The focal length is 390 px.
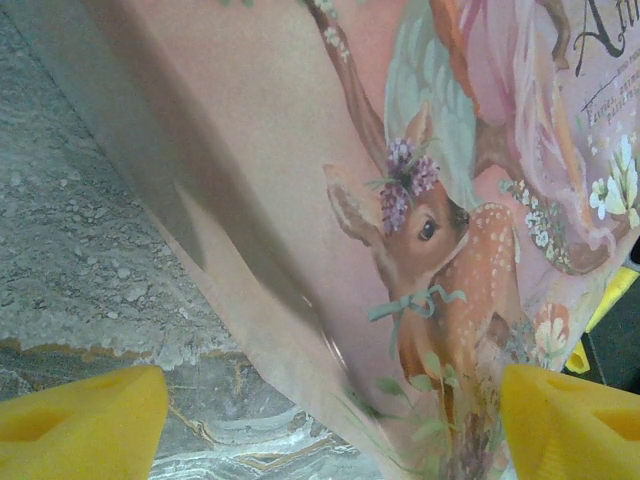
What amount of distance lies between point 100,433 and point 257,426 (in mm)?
92

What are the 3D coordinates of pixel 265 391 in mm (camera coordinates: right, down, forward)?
(-23, 59, 153)

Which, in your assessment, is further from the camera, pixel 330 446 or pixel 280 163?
pixel 330 446

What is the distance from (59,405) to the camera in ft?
0.232

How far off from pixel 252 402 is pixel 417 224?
0.110 meters

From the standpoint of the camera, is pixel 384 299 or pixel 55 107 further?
pixel 55 107

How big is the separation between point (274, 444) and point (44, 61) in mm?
152

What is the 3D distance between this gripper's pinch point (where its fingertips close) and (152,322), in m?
0.068

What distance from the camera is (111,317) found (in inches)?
4.77

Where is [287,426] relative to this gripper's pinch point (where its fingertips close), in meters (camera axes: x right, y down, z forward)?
(-0.017, 0.041, 0.066)

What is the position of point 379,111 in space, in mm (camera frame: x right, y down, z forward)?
(9, -22, 66)

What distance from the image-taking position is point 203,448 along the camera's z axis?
13.9cm

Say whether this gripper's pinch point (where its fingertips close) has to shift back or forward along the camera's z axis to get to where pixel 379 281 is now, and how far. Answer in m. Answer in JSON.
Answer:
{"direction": "back", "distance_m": 0.021}

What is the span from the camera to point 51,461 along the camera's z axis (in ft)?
0.189

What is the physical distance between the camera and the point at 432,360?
3.13 inches

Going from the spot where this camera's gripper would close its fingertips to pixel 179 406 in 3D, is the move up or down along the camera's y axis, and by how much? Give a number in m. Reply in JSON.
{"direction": "down", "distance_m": 0.022}

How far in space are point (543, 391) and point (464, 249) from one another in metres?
0.031

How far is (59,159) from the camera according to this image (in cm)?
11.2

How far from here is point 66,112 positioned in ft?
0.369

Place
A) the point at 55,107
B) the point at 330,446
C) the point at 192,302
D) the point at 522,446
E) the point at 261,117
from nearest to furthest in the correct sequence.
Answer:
1. the point at 261,117
2. the point at 522,446
3. the point at 55,107
4. the point at 192,302
5. the point at 330,446

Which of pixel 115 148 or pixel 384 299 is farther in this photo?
pixel 115 148

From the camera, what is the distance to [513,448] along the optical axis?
0.085 meters

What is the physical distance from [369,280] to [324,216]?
1.5cm

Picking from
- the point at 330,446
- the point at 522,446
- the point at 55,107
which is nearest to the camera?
the point at 522,446

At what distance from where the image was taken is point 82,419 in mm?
66

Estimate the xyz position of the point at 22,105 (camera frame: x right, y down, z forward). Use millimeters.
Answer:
(-83, -37, 107)

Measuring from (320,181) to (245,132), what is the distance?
0.014 m
